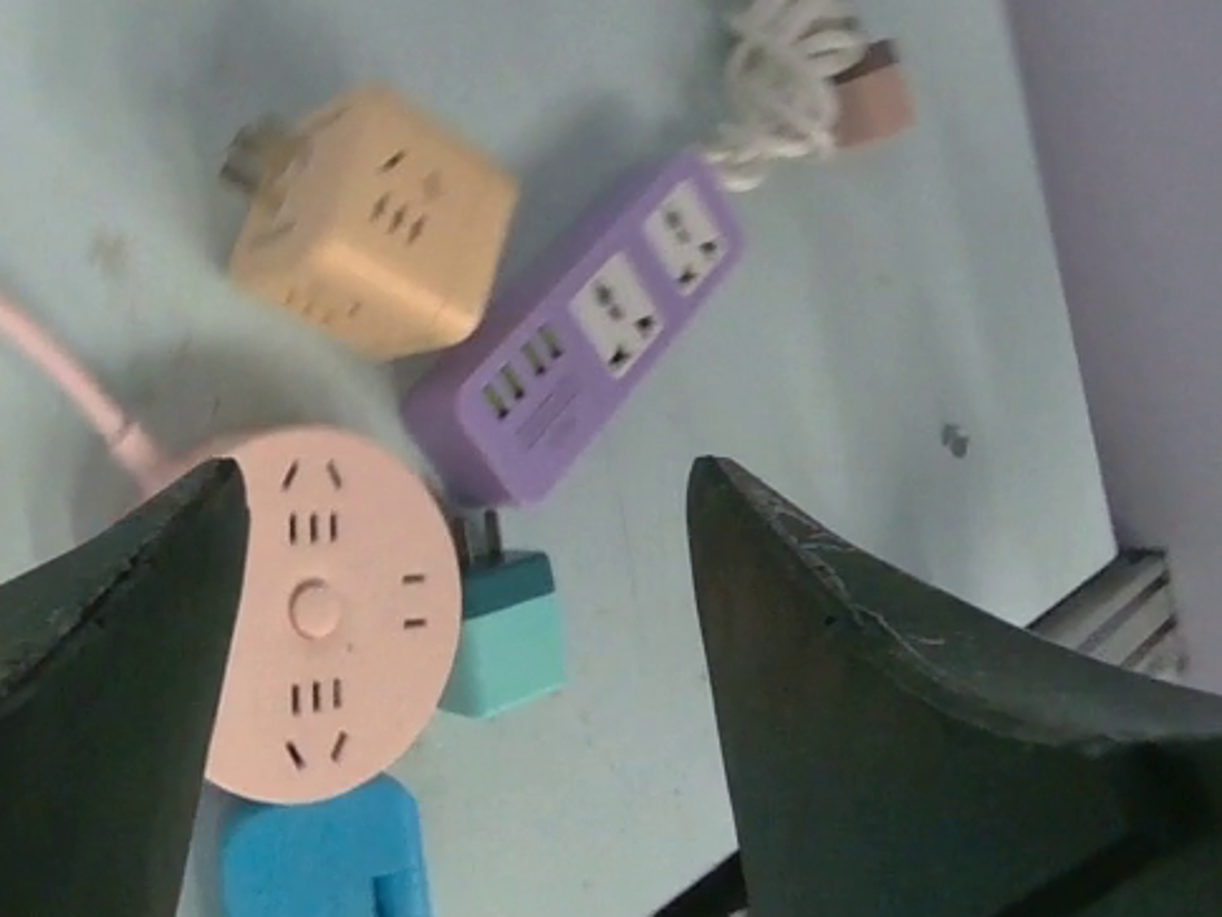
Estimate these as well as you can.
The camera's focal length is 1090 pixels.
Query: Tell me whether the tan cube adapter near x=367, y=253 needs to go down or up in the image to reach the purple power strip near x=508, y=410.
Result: down
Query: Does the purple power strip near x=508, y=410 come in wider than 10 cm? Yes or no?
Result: no
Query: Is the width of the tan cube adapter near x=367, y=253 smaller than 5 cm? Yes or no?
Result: no
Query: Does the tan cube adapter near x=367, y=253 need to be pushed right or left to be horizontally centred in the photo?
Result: right
